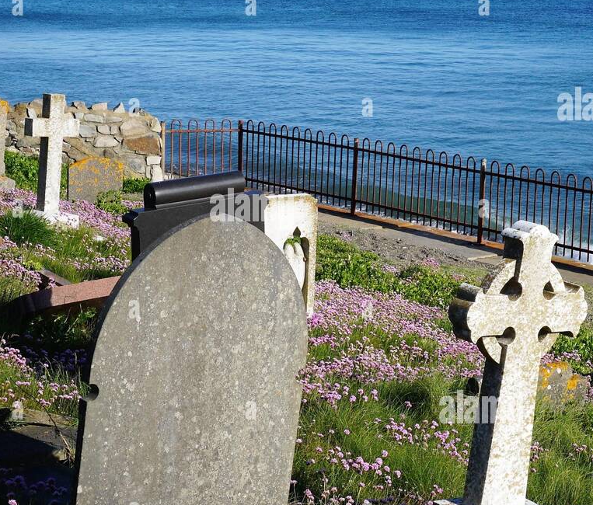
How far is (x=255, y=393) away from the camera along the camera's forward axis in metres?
4.59

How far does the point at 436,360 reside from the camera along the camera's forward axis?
348 inches

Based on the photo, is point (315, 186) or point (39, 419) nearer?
point (39, 419)

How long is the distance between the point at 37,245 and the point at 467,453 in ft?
17.6

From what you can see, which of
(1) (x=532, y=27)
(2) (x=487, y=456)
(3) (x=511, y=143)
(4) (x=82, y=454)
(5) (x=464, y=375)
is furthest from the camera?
(1) (x=532, y=27)

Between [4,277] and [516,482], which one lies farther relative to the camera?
[4,277]

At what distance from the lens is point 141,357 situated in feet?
13.8

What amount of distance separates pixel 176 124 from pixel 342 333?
90.1ft

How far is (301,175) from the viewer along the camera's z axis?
1047 inches

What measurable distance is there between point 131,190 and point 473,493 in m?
12.6

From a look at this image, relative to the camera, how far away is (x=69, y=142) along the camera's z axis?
18.9 metres

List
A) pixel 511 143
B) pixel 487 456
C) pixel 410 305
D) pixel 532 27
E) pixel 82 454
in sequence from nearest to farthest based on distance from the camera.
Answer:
pixel 82 454 < pixel 487 456 < pixel 410 305 < pixel 511 143 < pixel 532 27

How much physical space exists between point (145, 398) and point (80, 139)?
50.9 ft

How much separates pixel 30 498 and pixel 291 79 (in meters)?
43.9

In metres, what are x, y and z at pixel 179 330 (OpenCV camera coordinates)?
(-0.47, 0.31, 4.30)

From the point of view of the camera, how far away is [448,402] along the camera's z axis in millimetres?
7313

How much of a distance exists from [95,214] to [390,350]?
5.82 metres

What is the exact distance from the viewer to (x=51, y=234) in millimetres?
10974

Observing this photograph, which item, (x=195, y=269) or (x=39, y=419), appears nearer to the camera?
(x=195, y=269)

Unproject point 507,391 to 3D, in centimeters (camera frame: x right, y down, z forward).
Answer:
(104, 69, 537)

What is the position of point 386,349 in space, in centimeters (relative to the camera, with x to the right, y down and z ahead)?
(74, 80, 890)

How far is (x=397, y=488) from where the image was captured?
19.2 ft

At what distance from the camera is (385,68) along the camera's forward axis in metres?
52.2
